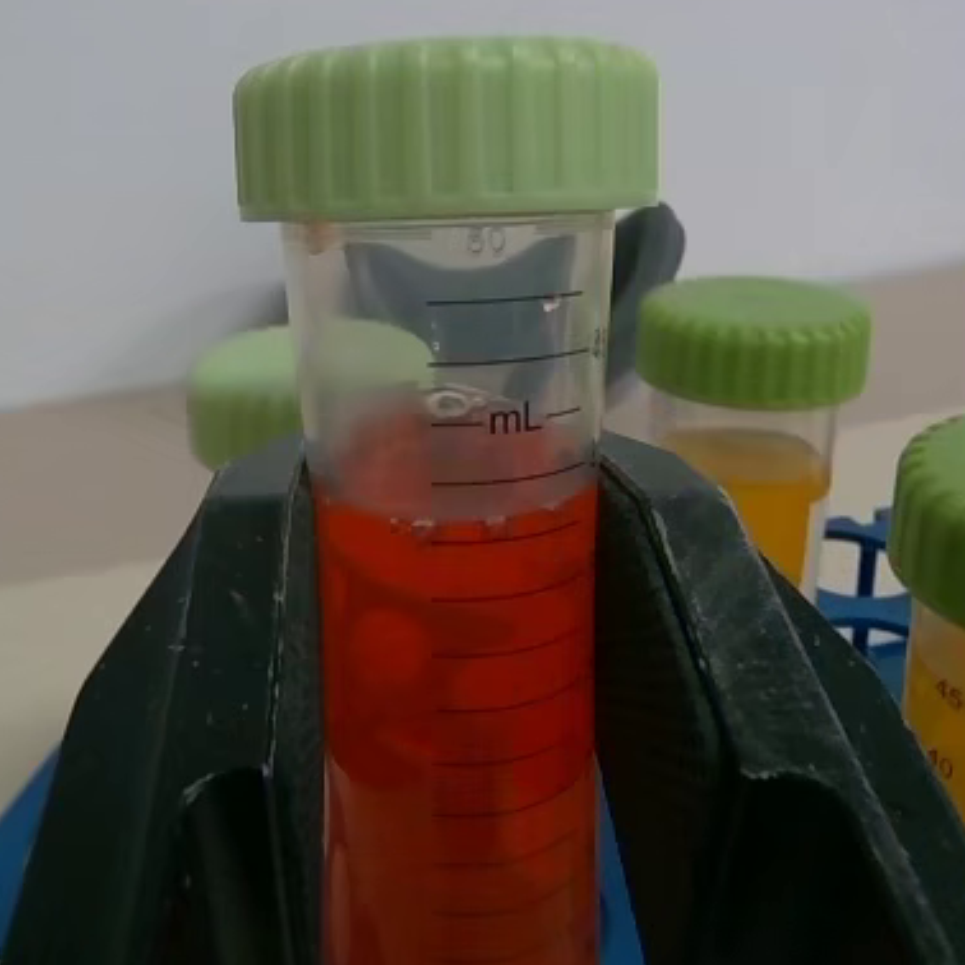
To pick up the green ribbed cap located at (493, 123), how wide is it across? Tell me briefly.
Around 12 mm across.
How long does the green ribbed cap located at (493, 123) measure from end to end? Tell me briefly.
Around 31 mm long.
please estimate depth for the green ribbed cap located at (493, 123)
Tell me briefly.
Maybe 67 mm.
